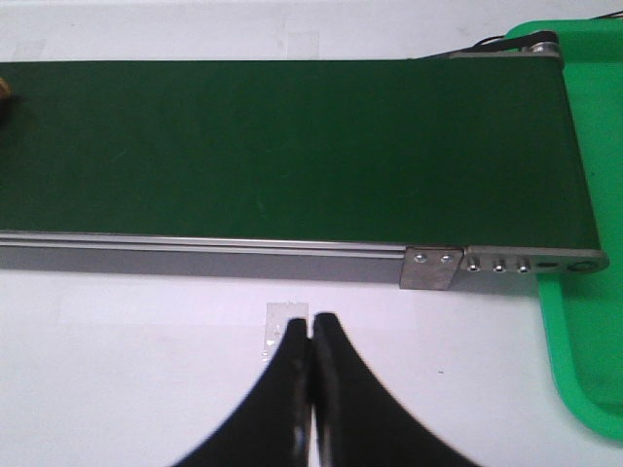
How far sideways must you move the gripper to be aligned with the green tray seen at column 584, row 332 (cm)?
Right by 18 cm
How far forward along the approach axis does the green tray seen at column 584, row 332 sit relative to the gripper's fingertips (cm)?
18 cm
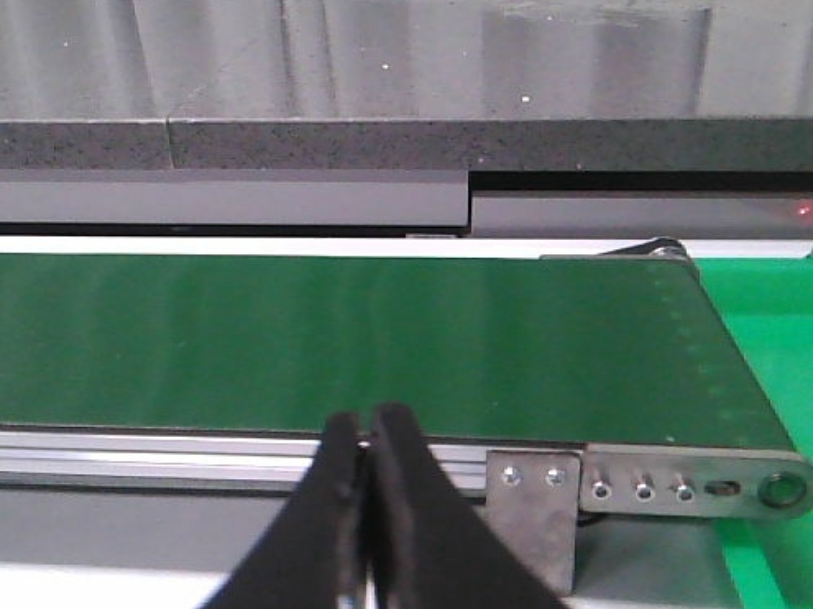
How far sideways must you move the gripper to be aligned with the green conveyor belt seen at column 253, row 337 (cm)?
Left by 5 cm
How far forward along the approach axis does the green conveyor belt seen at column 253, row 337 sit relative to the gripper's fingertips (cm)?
23 cm
